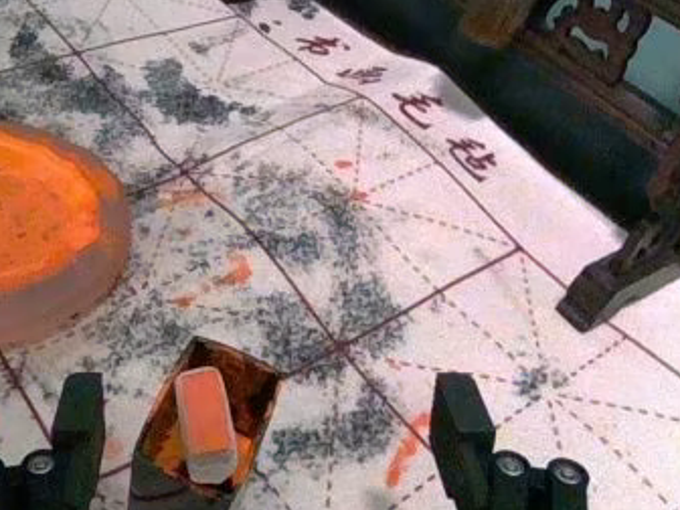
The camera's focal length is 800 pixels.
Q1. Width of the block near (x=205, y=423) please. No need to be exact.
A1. approximately 1 cm

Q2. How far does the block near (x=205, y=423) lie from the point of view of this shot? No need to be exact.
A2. approximately 16 cm

